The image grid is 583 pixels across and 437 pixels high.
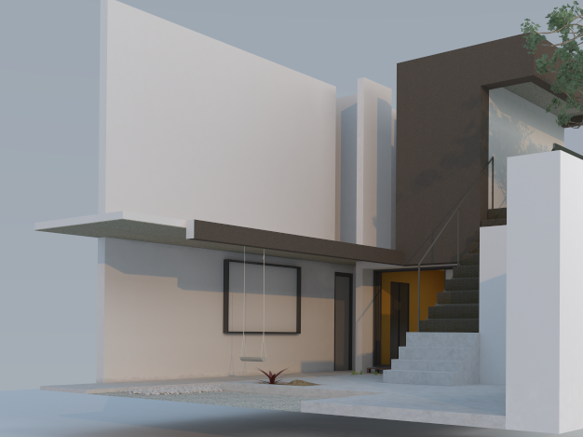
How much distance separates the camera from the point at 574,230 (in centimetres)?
699

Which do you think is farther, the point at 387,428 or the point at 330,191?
the point at 330,191

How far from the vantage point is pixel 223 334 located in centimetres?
1423

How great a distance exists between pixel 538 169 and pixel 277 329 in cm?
898

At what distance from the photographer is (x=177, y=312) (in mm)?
13496

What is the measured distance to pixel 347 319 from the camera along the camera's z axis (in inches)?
669

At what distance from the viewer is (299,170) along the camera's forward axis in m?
16.1

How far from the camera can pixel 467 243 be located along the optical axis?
1425cm

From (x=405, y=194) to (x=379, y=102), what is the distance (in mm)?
2537

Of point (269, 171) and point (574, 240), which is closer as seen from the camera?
point (574, 240)

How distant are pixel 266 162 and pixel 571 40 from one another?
635 cm

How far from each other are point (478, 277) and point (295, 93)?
5476mm

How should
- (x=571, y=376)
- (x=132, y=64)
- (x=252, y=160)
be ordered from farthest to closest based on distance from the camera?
(x=252, y=160)
(x=132, y=64)
(x=571, y=376)

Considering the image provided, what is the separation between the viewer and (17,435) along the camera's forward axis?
1145 cm

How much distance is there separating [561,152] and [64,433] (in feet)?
26.7

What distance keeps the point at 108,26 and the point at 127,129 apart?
1.52m

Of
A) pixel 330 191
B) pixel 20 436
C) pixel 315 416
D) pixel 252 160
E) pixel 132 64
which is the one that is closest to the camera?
pixel 20 436

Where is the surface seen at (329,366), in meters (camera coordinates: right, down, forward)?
(0.75, 2.97, 16.32)

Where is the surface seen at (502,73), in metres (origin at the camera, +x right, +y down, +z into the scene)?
(3.59, -2.46, 14.22)

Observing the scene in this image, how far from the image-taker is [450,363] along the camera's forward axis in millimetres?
11166

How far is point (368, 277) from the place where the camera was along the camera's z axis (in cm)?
1619

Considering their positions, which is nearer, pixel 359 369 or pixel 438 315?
pixel 438 315

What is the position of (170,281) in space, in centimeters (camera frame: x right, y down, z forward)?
(-195, 103, 1346)
